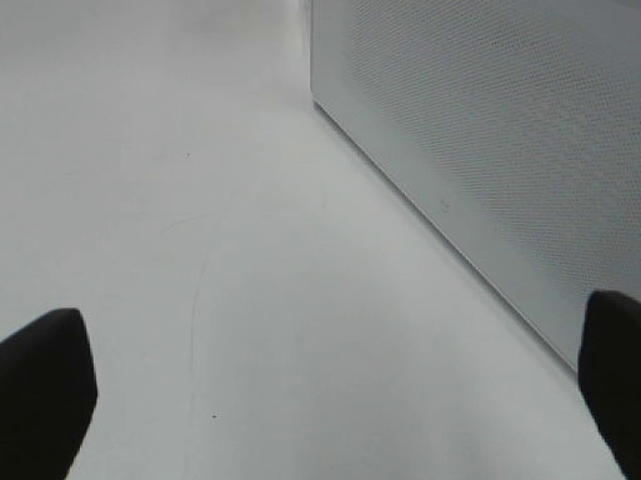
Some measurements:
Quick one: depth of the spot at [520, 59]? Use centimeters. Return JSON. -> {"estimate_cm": 30.9}
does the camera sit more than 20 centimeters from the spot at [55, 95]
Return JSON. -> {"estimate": true}
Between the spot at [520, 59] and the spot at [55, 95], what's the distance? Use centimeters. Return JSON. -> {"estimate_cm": 41.0}
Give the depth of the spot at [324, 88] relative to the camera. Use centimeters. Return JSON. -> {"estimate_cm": 51.2}
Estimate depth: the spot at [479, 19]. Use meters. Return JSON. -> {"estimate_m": 0.322}
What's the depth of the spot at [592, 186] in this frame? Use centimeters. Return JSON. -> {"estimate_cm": 30.5}
